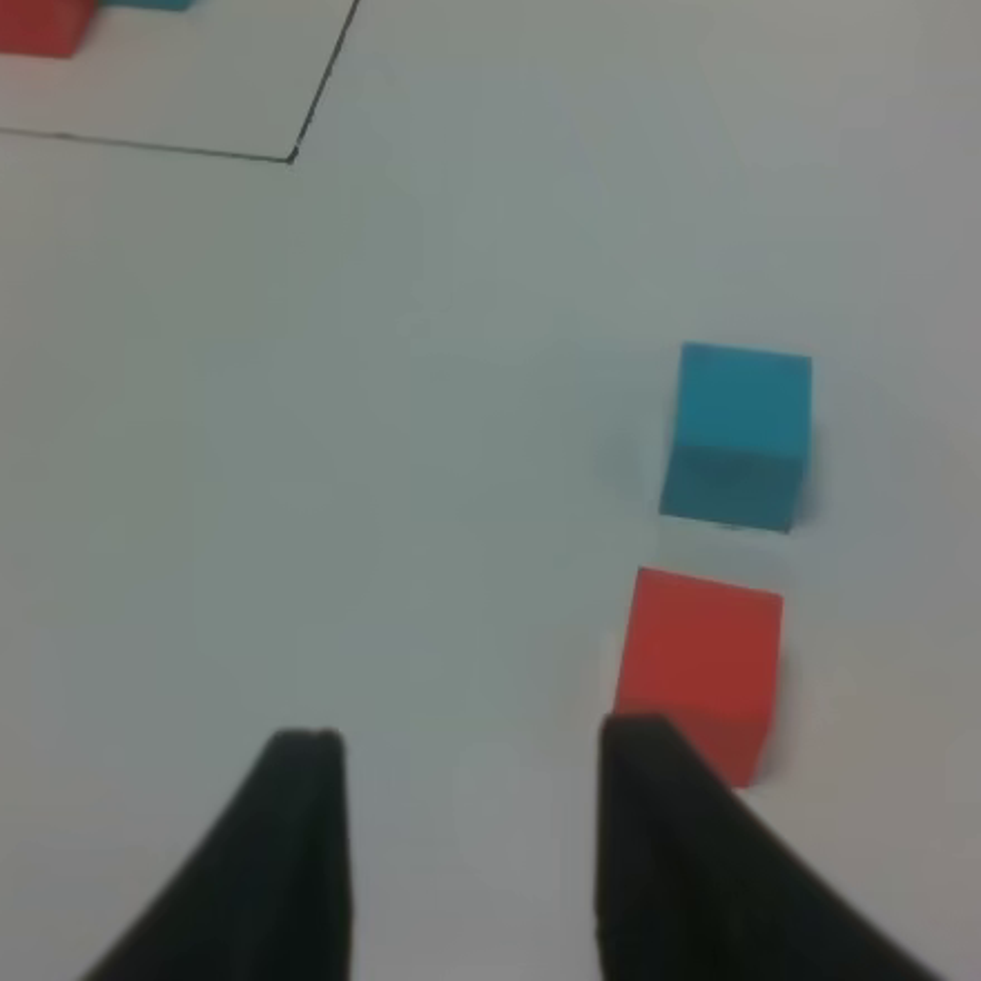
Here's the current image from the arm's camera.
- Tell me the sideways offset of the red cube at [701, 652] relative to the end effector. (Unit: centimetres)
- 7.4 centimetres right
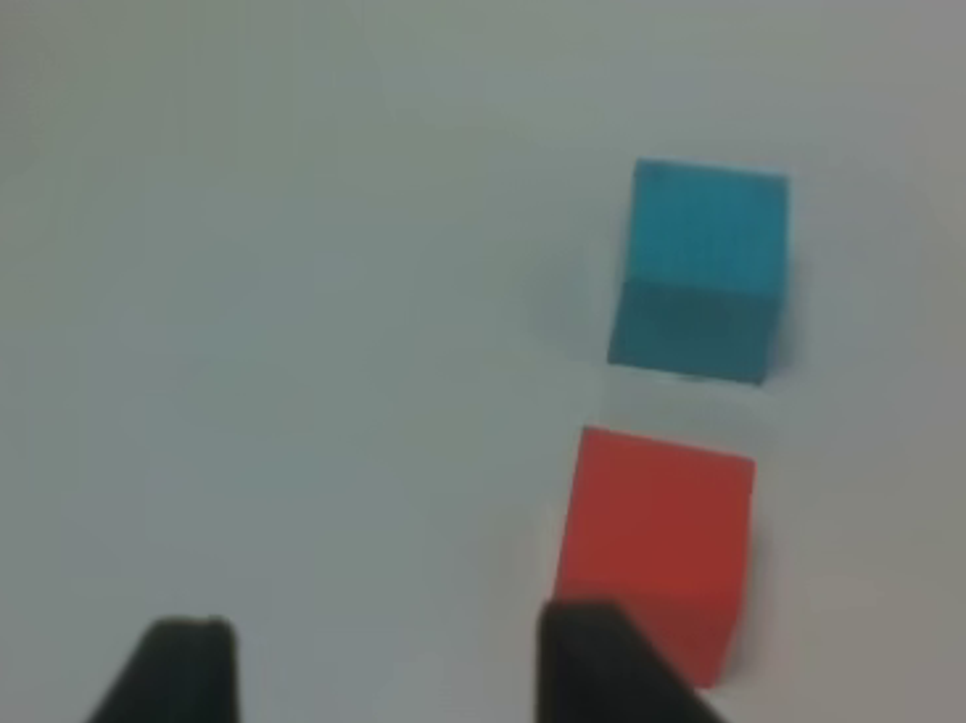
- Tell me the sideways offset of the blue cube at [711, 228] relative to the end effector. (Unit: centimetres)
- 10.0 centimetres right
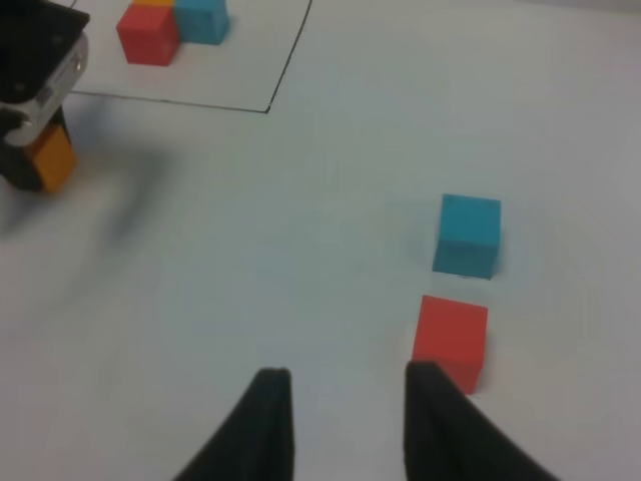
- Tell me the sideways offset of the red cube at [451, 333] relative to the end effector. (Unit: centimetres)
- 7.4 centimetres right
